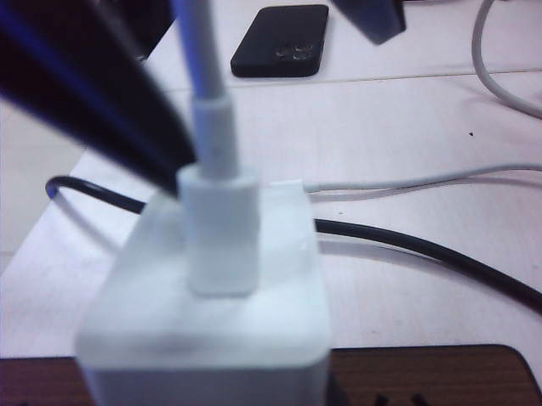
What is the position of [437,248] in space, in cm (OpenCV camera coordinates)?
(8.5, 2.3, 19.6)

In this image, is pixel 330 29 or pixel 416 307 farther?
pixel 330 29

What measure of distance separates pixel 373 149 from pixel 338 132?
0.031 m

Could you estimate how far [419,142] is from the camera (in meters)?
0.269

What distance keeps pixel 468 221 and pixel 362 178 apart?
0.066 meters

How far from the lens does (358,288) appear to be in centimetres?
19.0

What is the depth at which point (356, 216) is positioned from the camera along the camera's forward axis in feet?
0.742

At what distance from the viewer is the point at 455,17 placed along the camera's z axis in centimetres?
41.0

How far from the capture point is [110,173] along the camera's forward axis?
277 millimetres

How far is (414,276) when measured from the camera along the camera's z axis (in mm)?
192

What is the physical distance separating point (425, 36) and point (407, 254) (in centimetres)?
28.0

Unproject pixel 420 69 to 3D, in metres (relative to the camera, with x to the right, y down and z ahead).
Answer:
(0.132, -0.118, 0.341)

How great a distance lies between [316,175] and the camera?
0.833ft

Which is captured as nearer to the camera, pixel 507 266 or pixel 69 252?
pixel 507 266

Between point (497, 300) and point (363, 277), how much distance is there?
0.199ft

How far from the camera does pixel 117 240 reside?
23.0 cm
